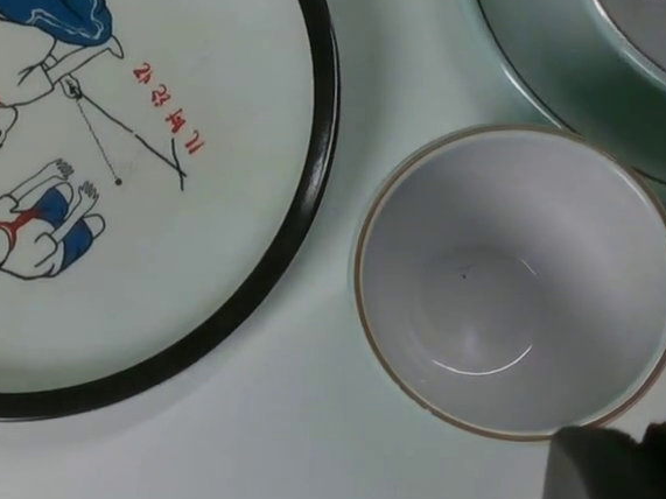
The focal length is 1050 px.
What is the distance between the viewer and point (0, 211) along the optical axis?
313mm

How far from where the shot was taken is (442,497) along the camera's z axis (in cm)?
30.7

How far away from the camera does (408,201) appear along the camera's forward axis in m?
0.27

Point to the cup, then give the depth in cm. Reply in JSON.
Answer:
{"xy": [517, 279], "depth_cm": 31.6}

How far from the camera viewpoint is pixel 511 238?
30.7cm

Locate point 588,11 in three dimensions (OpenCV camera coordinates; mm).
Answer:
(71, -67, 304)

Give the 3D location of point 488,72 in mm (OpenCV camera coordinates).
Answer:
(47, -54, 327)

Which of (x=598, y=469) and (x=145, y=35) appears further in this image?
(x=145, y=35)

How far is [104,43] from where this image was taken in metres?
0.32

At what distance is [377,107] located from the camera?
0.33m

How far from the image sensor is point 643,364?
25.2 centimetres

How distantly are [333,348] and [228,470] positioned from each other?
4.7 centimetres

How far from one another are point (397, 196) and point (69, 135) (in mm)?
113

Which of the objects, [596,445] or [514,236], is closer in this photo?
[596,445]

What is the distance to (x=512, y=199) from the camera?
0.29 m

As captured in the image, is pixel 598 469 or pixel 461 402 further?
pixel 461 402

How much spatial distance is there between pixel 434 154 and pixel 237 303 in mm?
75

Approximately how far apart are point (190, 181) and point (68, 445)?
0.286 ft
